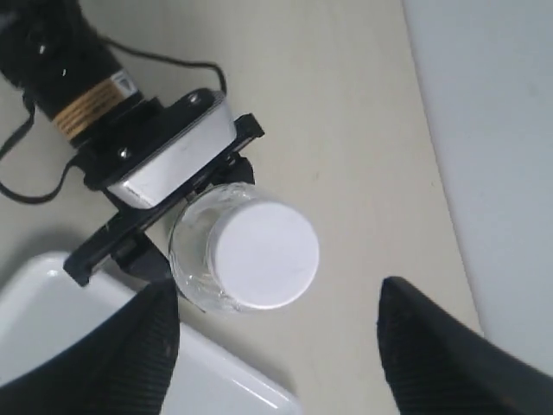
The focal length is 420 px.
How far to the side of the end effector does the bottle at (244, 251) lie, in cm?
1.2 cm left
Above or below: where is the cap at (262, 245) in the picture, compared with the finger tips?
Above
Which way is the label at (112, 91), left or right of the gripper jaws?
Left
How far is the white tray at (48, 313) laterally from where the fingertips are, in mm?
170 mm left
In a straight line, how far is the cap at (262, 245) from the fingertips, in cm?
3.7 cm
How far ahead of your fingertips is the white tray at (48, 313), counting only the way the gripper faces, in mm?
172 mm
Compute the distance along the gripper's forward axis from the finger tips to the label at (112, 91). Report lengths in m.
0.168 m
